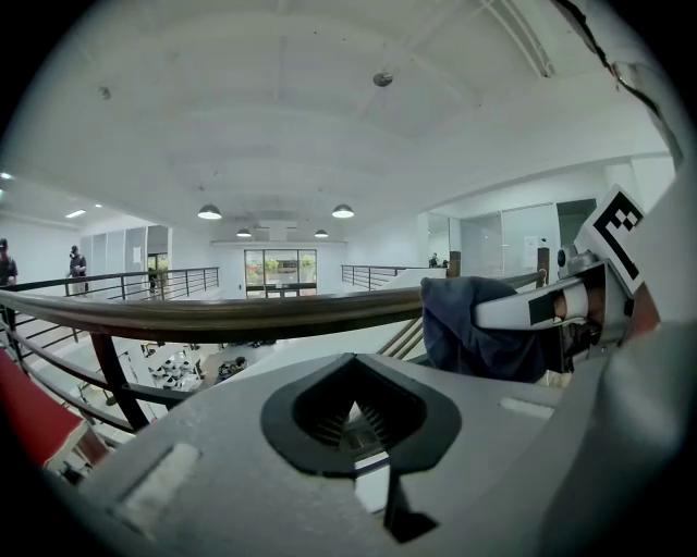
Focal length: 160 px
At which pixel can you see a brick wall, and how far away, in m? Brick wall not visible.
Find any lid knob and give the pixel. No lid knob in this image.
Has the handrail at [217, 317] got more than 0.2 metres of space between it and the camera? Yes.
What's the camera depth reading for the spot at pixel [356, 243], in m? ~6.59 metres.
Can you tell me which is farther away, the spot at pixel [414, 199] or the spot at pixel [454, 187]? The spot at pixel [414, 199].
